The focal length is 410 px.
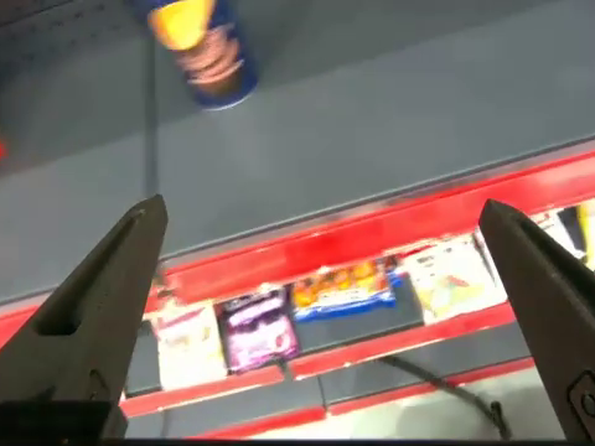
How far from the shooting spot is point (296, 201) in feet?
0.98

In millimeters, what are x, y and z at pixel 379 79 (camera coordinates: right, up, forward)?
(69, 120, 342)

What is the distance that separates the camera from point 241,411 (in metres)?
0.99

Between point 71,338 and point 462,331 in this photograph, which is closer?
point 71,338

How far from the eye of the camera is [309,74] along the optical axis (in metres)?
0.36

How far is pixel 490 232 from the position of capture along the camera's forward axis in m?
0.12

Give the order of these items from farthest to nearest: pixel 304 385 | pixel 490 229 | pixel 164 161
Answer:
1. pixel 304 385
2. pixel 164 161
3. pixel 490 229

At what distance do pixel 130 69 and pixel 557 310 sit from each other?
1.447ft

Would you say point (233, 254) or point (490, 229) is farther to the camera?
point (233, 254)

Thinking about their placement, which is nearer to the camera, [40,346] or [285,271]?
[40,346]

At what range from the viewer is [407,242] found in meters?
0.30

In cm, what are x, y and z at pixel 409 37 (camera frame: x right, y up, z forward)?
(9.8, 16.3, 36.0)

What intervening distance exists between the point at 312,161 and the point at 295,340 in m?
0.41

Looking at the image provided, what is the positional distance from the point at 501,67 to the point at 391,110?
3.66 inches

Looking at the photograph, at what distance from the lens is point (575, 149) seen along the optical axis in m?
0.28

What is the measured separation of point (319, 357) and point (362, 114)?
43.5 centimetres

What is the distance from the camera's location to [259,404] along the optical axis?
3.255 ft

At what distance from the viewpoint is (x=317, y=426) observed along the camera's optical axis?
39.68 inches

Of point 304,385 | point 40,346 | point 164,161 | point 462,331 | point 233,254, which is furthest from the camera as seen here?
point 304,385

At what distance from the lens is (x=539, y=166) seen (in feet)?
0.92

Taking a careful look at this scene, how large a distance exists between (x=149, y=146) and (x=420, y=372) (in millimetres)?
840

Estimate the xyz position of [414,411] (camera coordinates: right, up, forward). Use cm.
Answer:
(28.7, -46.5, 98.7)

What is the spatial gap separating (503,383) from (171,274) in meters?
0.97
